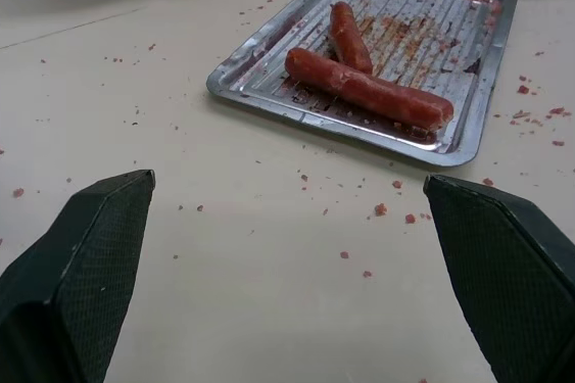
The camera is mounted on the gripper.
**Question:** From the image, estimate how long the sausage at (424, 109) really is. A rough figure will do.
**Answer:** Roughly 9 cm.

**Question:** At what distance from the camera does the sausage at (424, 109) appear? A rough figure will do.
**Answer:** Roughly 19 cm.

